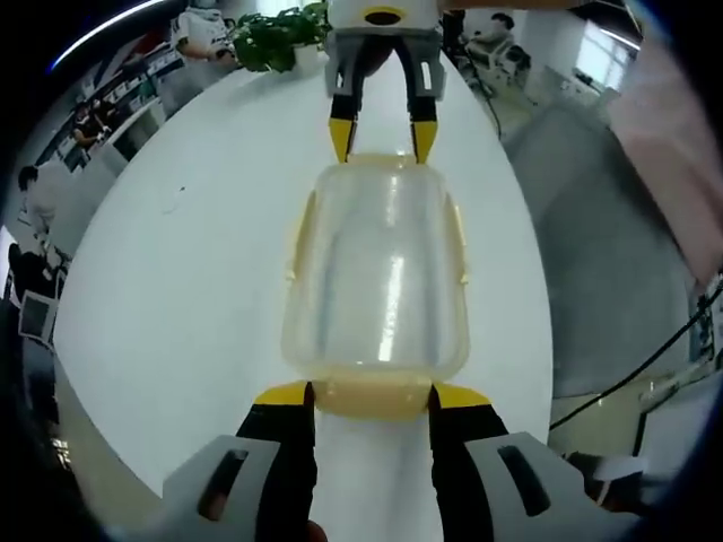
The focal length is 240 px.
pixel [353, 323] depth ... 191 millimeters
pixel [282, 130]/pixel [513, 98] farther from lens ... pixel [513, 98]
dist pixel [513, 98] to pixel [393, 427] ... 3852 millimeters
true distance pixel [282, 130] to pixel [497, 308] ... 460 millimeters
